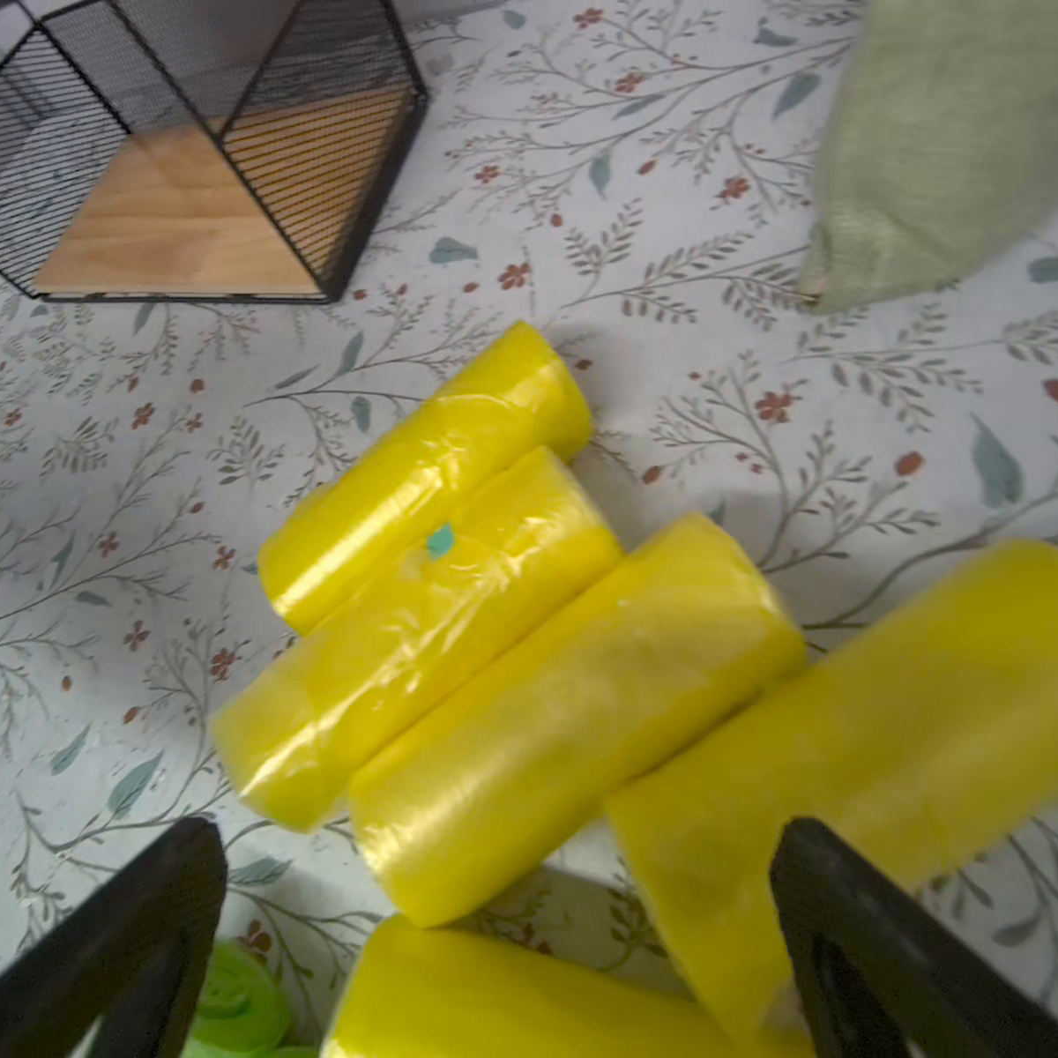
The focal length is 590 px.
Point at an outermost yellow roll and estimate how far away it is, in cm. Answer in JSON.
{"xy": [513, 406], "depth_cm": 21.5}
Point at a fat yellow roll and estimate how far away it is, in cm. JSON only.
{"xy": [448, 994], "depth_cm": 14.9}
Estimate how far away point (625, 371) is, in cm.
25.9
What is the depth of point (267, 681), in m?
0.190
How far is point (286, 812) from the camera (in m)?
0.186
